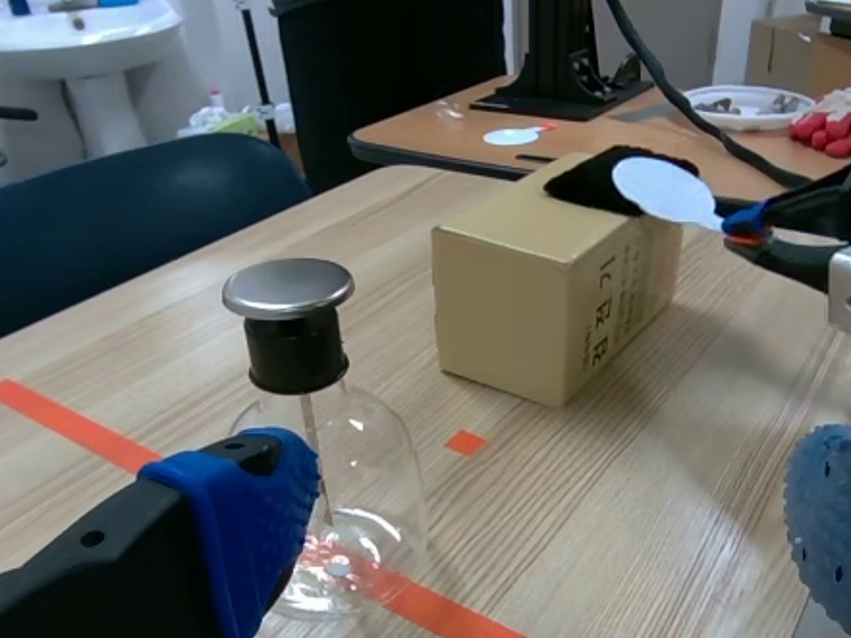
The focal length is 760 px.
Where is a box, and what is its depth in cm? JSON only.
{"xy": [549, 284], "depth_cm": 43.6}
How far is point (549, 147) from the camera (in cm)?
93.3
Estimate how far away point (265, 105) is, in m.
2.092
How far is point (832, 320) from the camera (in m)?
0.382
